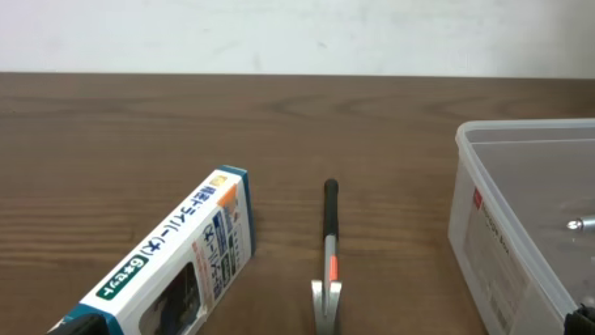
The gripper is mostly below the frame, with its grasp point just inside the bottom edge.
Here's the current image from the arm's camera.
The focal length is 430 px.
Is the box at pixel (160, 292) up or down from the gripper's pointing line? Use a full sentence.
To aim directly at the box at pixel (160, 292), the end effector must shift, in its own frame, down.
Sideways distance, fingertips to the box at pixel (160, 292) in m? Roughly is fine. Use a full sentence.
The sideways correction needed to align the end effector with the box at pixel (160, 292) is 0.10m left.
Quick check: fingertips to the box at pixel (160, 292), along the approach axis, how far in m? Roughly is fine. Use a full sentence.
Projected onto the approach axis, the distance from the fingertips to the box at pixel (160, 292) comes to 0.10m.
